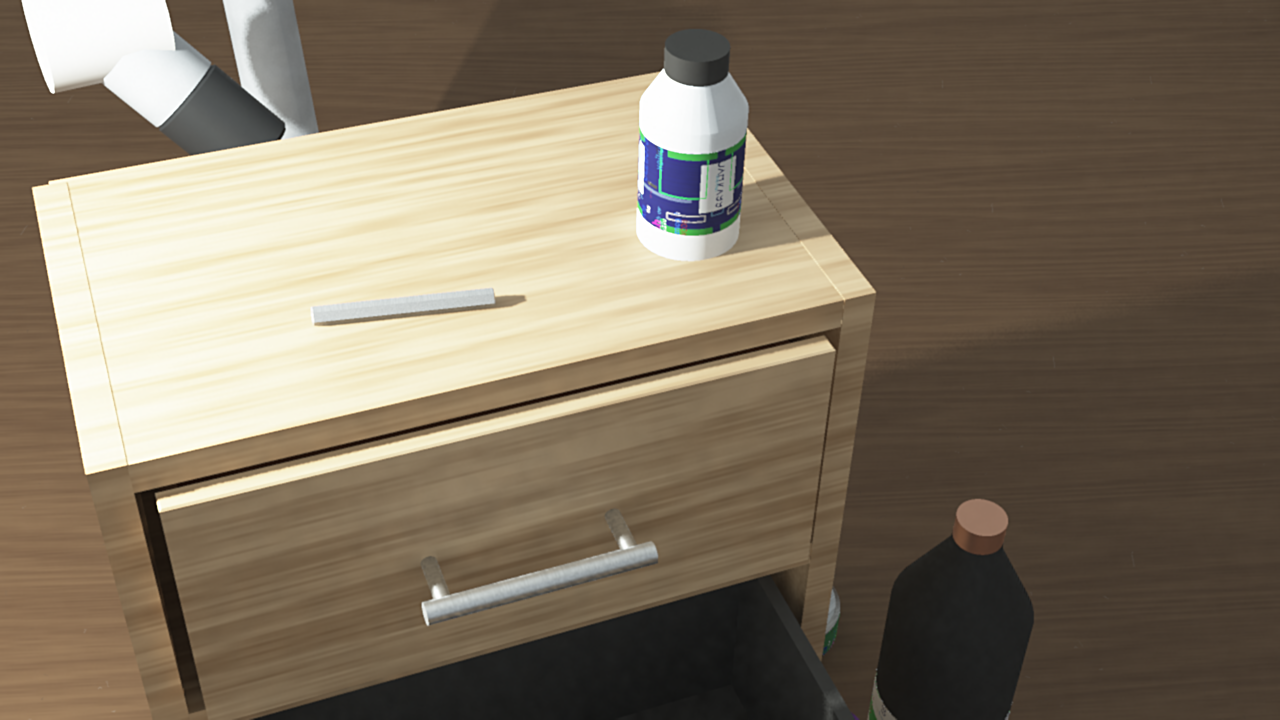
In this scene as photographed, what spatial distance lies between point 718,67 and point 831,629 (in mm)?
626

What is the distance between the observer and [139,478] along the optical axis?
696 mm

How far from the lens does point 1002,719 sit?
3.428ft

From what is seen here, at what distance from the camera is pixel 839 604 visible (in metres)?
1.28

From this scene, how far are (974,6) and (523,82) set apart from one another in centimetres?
59.3

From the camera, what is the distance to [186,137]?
1109 millimetres

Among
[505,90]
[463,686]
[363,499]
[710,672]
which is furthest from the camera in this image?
[505,90]

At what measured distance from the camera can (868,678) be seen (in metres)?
1.27

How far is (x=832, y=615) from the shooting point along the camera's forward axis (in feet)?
4.16

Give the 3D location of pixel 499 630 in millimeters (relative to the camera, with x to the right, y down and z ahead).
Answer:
(-70, 135, 825)

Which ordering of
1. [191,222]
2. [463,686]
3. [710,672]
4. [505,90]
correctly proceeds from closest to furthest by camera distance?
[191,222] → [463,686] → [710,672] → [505,90]

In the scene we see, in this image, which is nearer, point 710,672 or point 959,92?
point 710,672

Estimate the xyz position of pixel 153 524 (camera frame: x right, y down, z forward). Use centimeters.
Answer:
(-26.3, 8.9, 89.2)

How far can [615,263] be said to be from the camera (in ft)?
2.63

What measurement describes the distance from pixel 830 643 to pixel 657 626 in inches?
13.83

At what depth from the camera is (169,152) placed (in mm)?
1789

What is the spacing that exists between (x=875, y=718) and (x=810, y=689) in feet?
0.66

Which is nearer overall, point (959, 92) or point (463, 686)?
point (463, 686)

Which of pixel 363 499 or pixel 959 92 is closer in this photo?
pixel 363 499

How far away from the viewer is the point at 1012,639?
99.1cm

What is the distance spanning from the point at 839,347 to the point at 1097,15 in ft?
4.65

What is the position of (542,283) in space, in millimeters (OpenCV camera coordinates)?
(-47, -36, 788)

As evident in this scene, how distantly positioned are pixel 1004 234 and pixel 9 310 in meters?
0.99
